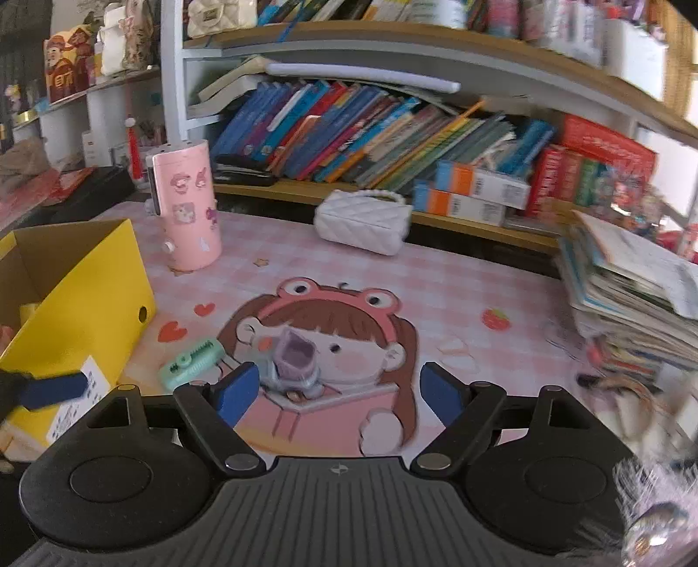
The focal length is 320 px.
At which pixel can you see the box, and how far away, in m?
(87, 301), 0.210 m

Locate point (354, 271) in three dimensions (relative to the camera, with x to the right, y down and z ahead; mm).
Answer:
(20, -24, 415)

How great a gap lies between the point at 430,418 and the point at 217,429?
8.67 inches

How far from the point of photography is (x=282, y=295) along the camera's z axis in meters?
0.370

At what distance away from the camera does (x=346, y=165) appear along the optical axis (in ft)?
1.781

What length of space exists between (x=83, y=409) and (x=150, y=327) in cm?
13.3

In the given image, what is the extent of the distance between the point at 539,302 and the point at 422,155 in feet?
0.953

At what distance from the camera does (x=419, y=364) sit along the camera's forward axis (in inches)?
11.54

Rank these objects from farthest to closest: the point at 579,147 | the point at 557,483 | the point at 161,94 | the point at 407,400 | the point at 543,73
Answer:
the point at 161,94, the point at 579,147, the point at 543,73, the point at 407,400, the point at 557,483

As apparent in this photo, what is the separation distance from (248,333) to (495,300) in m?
0.296

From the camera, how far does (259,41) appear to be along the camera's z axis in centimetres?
43.6

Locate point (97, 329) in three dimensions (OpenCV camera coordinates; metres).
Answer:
(-0.209, 0.034, 0.224)

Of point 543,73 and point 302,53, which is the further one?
point 302,53

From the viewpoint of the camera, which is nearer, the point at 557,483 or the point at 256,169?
the point at 557,483

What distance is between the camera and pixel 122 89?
25.75 inches

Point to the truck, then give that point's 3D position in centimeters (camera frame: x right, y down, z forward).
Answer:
[290,363], at (-3.7, 5.7, 24.7)

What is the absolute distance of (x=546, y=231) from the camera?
44.8 centimetres

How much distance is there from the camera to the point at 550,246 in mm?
429

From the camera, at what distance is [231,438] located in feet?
0.209
